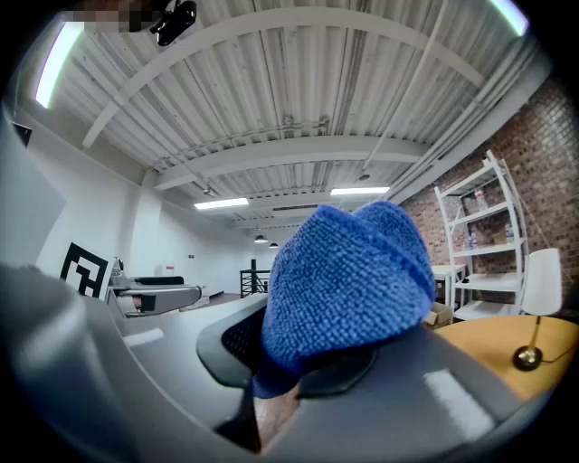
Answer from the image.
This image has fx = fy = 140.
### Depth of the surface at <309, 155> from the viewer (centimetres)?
about 178.6 cm

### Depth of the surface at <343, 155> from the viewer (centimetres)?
about 176.7 cm

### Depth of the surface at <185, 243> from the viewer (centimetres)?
about 299.8 cm

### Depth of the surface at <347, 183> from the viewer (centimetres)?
about 322.3 cm

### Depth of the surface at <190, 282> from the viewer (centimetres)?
about 301.5 cm

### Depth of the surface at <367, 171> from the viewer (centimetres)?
about 264.8 cm

